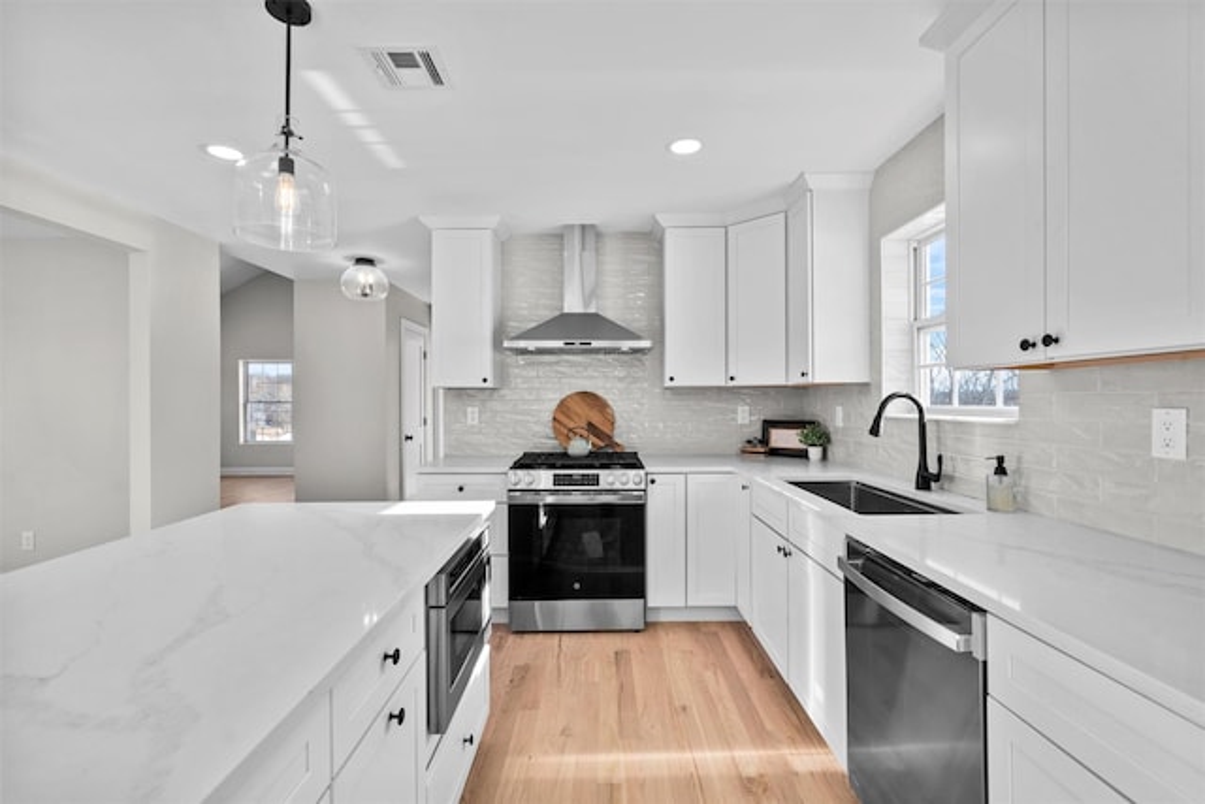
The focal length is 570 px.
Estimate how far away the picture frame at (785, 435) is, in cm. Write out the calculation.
Endpoints: (761, 422), (817, 422)
Actual size ~ 36.2 cm
Size in pixels = 817 - 761 = 56 px
Distance = focal length * actual size / size in pixels = 570 * 36.2 / 56 = 368.5 cm
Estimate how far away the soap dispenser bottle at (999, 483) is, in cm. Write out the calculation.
Endpoints: (1000, 454), (1000, 512)
Actual size ~ 19.1 cm
Size in pixels = 512 - 454 = 58 px
Distance = focal length * actual size / size in pixels = 570 * 19.1 / 58 = 187.7 cm
